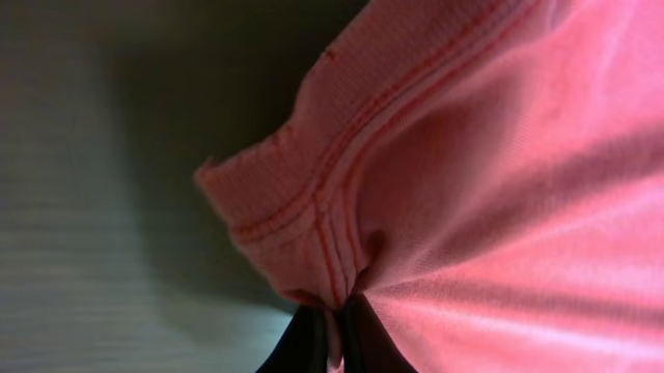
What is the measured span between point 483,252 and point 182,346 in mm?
91

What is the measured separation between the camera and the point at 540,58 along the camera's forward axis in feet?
0.266

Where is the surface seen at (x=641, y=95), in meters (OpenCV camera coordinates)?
(0.082, -0.024, 0.089)

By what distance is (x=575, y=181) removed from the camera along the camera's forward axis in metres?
0.094

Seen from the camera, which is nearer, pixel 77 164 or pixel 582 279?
pixel 77 164

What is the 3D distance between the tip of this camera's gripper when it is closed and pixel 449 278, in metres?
0.035

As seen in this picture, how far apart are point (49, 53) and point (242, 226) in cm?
5.5

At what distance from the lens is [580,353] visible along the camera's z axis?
0.123m

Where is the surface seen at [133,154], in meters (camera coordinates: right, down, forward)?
(-0.048, -0.008, 0.079)

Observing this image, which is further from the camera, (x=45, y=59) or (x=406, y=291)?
(x=406, y=291)

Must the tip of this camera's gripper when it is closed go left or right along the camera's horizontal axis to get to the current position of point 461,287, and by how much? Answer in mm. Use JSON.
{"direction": "right", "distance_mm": 38}

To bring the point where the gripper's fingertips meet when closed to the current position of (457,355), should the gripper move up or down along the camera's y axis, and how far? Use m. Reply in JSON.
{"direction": "down", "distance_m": 0.023}

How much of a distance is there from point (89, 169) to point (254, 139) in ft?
0.130

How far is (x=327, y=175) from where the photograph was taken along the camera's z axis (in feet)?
0.274

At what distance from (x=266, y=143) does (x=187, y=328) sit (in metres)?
0.059

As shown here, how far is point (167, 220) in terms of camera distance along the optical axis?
85 mm

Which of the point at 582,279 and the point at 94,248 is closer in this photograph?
the point at 94,248

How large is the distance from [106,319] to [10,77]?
0.064 meters

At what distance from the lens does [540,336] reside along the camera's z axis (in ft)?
0.374

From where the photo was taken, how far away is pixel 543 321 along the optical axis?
0.111 metres

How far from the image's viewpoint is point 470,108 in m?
0.083

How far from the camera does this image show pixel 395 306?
0.325ft

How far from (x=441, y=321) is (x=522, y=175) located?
0.050 metres

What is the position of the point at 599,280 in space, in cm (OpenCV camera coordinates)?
(8.7, 3.1, 11.0)

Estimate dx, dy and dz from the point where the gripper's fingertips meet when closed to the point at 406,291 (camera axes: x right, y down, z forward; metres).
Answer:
(0.022, -0.003, 0.002)
